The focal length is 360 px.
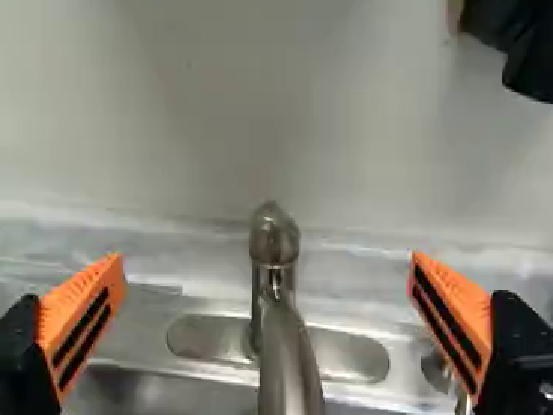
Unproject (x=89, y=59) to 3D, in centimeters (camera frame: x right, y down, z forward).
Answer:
(-19.8, -15.7, 35.8)

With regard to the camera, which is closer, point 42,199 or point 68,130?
point 68,130

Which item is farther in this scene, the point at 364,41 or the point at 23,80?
the point at 23,80

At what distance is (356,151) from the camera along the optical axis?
38.6cm

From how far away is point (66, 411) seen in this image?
430mm

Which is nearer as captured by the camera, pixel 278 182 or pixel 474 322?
pixel 474 322

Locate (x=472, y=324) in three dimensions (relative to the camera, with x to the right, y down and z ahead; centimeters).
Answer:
(6.9, 4.0, 13.2)

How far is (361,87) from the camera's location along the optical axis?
1.125 feet

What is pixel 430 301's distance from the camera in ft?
0.53

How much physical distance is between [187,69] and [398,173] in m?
0.25

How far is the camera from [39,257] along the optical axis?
1.707 ft

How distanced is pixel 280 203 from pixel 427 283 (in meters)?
0.29

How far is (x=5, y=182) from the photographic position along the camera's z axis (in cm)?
48.4

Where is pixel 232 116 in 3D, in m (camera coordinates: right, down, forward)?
(-0.049, -0.099, 0.378)

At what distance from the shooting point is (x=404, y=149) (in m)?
0.38

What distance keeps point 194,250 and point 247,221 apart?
0.08m

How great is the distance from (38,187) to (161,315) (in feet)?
0.81

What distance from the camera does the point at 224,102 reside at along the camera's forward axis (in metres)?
0.37

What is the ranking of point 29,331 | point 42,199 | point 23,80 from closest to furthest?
point 29,331 → point 23,80 → point 42,199

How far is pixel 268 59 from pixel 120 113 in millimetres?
182

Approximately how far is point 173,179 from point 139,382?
0.24 meters

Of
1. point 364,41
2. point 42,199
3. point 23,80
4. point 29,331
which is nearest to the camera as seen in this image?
point 29,331

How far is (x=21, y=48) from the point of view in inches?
14.14
